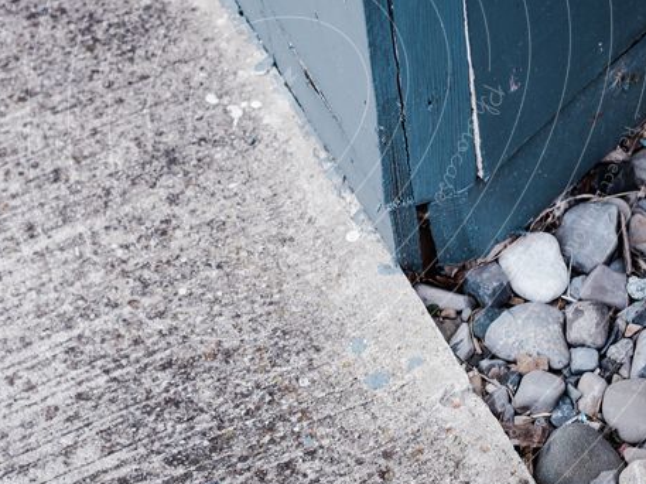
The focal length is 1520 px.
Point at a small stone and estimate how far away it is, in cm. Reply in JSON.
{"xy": [529, 334], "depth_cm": 101.1}
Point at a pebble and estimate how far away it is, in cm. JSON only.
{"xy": [573, 460], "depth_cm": 95.0}
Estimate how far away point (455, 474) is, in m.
0.956
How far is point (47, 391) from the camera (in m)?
1.020
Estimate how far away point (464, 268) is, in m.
1.065
